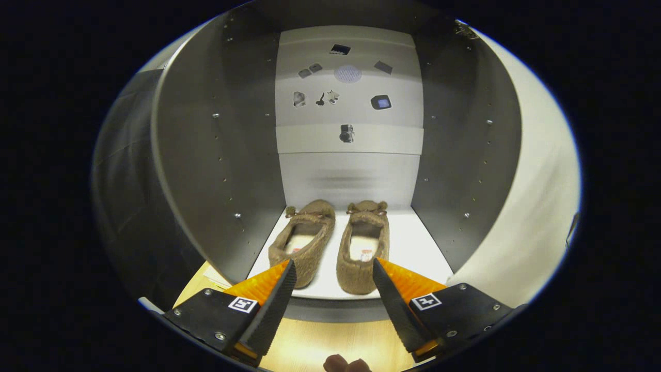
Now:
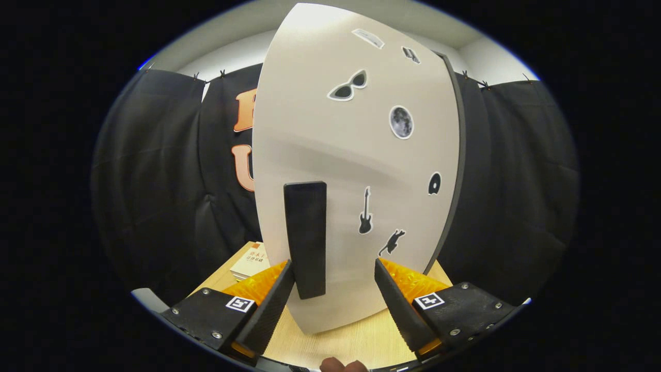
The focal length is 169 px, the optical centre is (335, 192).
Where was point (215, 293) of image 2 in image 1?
on the gripper
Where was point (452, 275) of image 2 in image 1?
hidden
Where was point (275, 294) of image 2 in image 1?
on the gripper
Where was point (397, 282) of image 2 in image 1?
on the gripper
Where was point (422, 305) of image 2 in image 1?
on the gripper
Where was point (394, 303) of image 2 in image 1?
on the gripper
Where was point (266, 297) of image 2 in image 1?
on the gripper
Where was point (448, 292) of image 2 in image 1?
on the gripper
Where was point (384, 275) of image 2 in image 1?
on the gripper
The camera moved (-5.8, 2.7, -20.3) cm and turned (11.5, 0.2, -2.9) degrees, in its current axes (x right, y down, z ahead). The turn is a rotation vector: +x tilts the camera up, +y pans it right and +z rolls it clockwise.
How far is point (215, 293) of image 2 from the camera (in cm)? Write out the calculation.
Same point in image 1: it moves with the camera, so can't triangulate
Depth ≈ 6.5 cm
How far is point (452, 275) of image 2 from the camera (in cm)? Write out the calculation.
Same point in image 1: hidden, so can't triangulate
Depth ≈ 85.7 cm
